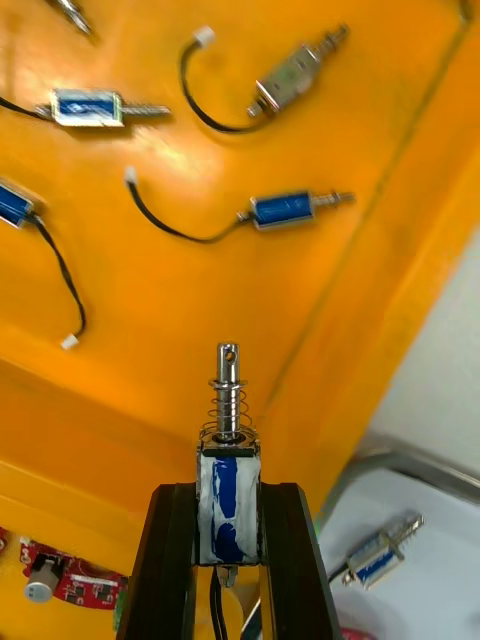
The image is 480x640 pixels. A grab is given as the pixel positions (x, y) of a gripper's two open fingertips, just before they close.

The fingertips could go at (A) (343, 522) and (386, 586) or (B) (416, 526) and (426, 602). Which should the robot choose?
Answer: A

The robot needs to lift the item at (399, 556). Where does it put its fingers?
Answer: [[348, 512], [403, 581]]

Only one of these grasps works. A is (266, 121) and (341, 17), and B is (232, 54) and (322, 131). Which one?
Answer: B

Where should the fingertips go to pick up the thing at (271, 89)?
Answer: [[274, 43], [322, 107]]

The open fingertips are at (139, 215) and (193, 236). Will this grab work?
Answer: No

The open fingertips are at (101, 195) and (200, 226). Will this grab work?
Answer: No

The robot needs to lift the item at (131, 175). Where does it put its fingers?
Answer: [[131, 227], [173, 195]]

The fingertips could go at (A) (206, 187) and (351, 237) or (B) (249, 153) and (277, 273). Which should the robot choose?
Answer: B

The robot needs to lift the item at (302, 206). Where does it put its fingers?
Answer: [[285, 172], [296, 244]]

